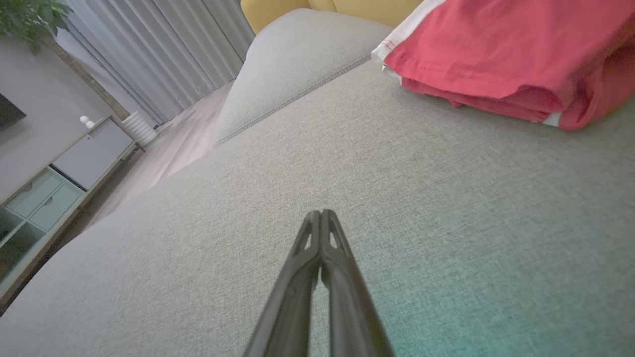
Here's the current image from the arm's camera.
(1) Camera-to-spot at pixel 43,168 range? In cm, please. Format: JSON
Solution: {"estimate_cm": 174.4}
(2) Camera-to-spot at pixel 498,73 range? In cm, please. Format: JSON
Solution: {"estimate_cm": 15.6}
(3) Camera-to-spot at pixel 443,338 range? In cm, please. Format: JSON
Solution: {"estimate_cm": 11.2}
(4) Camera-to-spot at pixel 138,85 range? In cm, please. Format: JSON
Solution: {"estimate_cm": 321.5}
(5) Camera-to-spot at pixel 259,127 range? In cm, please. Format: JSON
Solution: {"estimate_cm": 38.1}
(6) Camera-to-spot at pixel 355,92 range? In cm, please. Format: JSON
Solution: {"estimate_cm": 29.9}
(7) Estimate the camera's range to the spot at pixel 350,338. In cm, please. Format: JSON
Solution: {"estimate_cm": 5.6}
